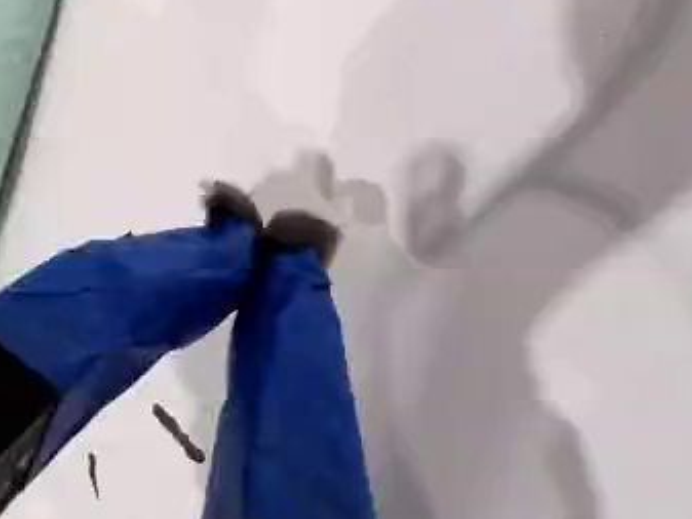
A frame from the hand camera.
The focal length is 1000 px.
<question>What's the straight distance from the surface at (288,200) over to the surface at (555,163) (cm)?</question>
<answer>About 4.6 centimeters.</answer>
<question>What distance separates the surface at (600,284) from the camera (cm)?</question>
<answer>About 15.5 centimeters.</answer>
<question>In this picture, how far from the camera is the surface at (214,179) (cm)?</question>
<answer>About 18.4 centimeters.</answer>
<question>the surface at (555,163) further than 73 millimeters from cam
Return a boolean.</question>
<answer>True</answer>
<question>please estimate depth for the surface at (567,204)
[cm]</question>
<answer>About 15.6 centimeters.</answer>
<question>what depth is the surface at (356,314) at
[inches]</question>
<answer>About 6.9 inches.</answer>
